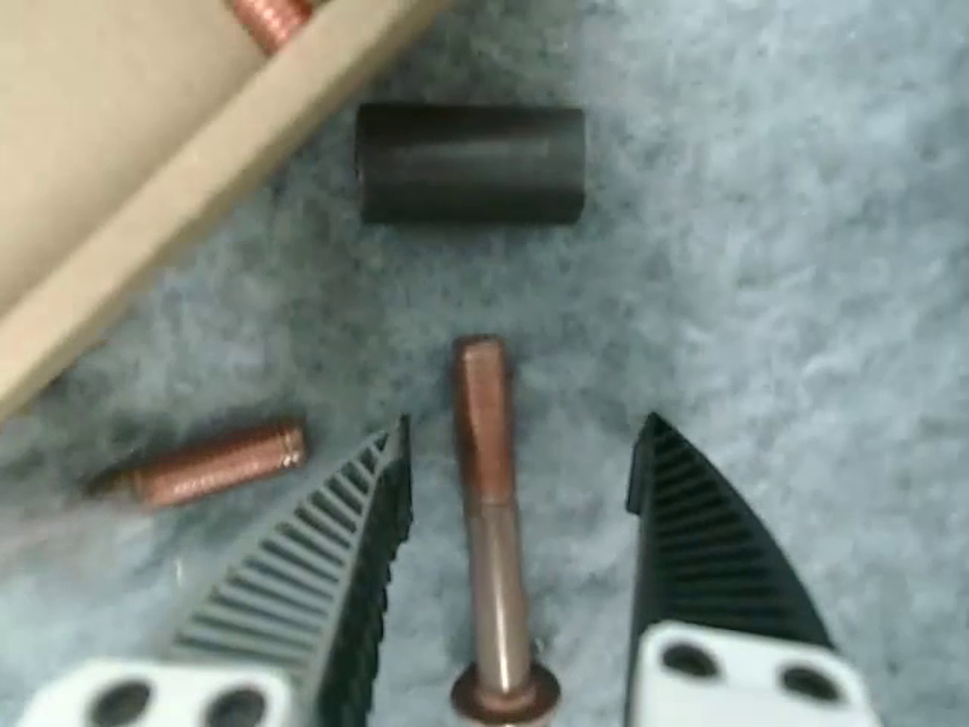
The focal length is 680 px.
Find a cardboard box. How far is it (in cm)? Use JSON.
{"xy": [146, 112], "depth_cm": 11.3}
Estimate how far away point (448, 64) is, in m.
0.114
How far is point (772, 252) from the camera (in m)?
0.123
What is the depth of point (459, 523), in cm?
12.9
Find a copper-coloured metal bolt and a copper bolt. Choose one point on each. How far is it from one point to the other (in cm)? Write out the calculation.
Copper-coloured metal bolt: pixel (203, 470), depth ≈ 12.0 cm
Copper bolt: pixel (509, 689), depth ≈ 12.5 cm
Difference in the image plane ≈ 6.8 cm
Depth difference = 12.5 − 12.0 = 0.5 cm
Distance = √(difference in the image plane² + depth difference²) = √(6.8² + 0.5²) = 6.8 cm
